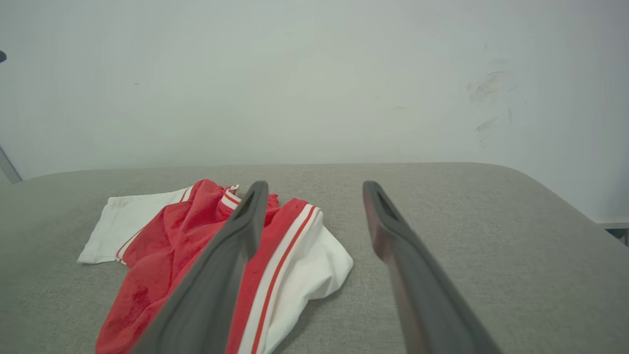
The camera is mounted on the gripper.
1. Need depth of the spot at pixel x=504, y=34 from the camera.
1: 48cm
2: 88cm
1
2. What is the depth value of the spot at pixel x=300, y=151?
1: 42cm
2: 27cm
3: 63cm
3
3. From this vantage point, how far off is the shirt @ x=161, y=256?
1: 5cm
2: 10cm
3: 20cm
3
4. Is it the spot at pixel x=246, y=179 or the spot at pixel x=401, y=272 that's farther from the camera?
1: the spot at pixel x=246, y=179
2: the spot at pixel x=401, y=272
1
5. How much distance separates the camera from the spot at pixel x=264, y=26?
1: 51cm
2: 104cm
1
